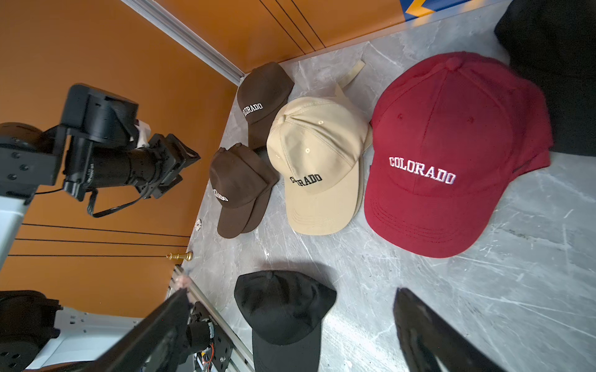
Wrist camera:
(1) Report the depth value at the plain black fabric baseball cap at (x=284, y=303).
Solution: Approximately 0.359 metres.
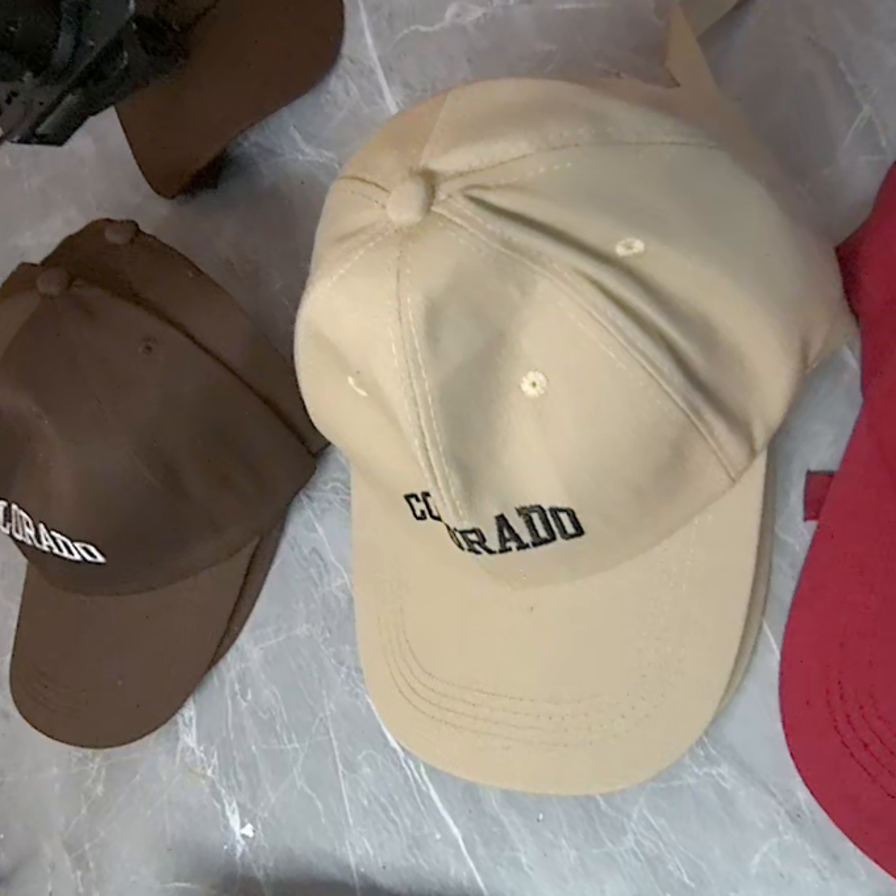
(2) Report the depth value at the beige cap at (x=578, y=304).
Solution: Approximately 0.281 metres.
